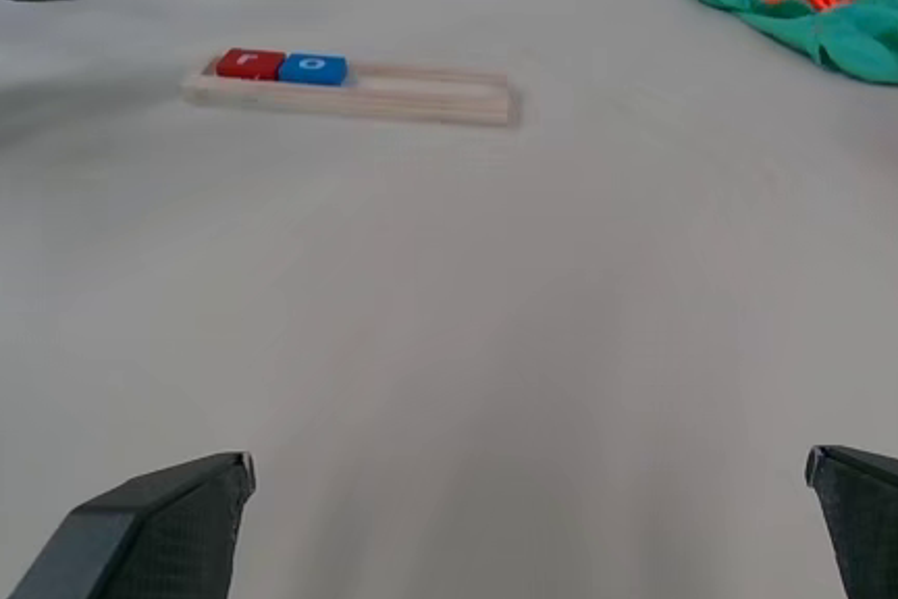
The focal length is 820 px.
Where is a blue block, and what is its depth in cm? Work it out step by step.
Location: (321, 69)
Edges: (279, 69), (346, 69)
Apparent span = 346 - 279 = 67 px
Actual span ≈ 3.5 cm
Distance = focal length × actual span / apparent span = 820 × 3.5 / 67 = 42.8 cm
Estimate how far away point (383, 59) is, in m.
0.501
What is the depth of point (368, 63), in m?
0.475
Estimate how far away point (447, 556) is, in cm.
21.9
